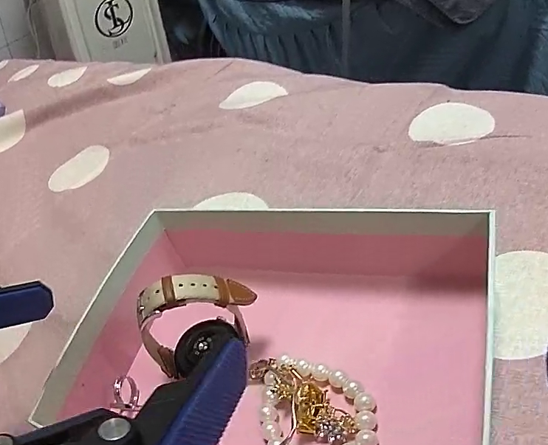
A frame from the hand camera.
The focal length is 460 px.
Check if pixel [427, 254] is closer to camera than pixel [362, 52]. yes
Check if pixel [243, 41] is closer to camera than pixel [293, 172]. no
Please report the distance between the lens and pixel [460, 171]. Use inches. 11.0 inches
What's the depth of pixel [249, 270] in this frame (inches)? 10.9 inches
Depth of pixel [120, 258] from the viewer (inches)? 9.8 inches
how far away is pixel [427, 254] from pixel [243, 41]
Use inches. 51.4 inches
